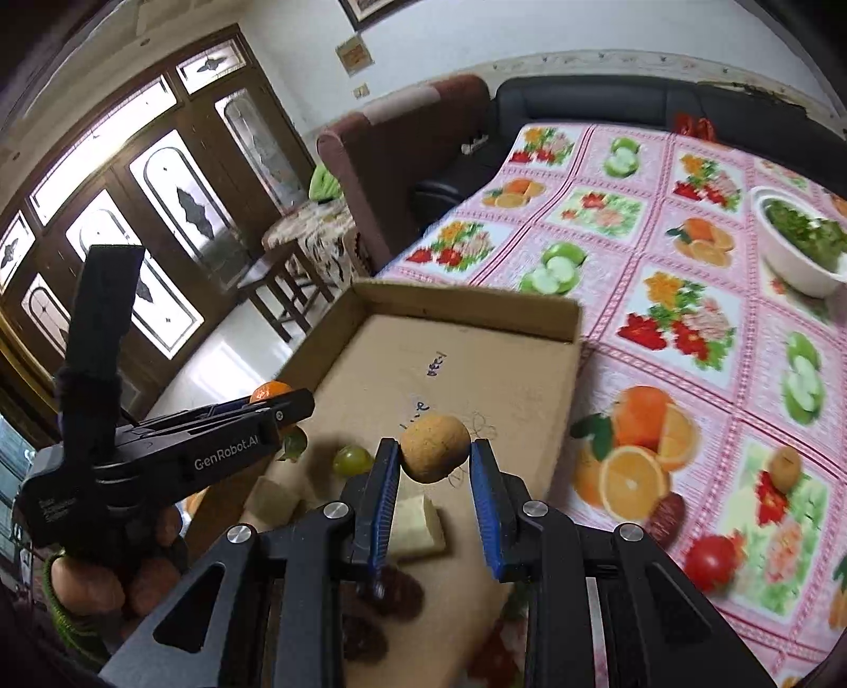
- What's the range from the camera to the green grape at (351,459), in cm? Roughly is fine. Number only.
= 19
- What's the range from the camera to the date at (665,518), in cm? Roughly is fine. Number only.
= 12
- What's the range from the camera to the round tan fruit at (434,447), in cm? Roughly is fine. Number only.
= 12
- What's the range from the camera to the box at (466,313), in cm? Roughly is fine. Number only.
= 25
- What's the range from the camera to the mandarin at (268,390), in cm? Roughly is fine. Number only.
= 19
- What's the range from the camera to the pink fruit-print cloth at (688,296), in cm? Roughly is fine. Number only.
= 20
